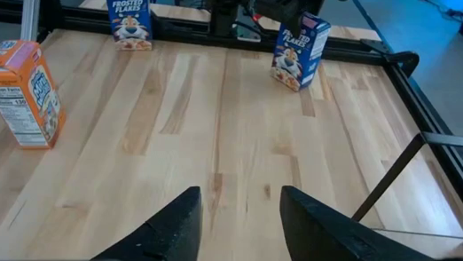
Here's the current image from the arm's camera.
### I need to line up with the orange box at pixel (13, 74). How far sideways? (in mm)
Estimate: 233 millimeters to the left.

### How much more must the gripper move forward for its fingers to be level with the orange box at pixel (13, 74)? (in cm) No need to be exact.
Something like 23 centimeters.

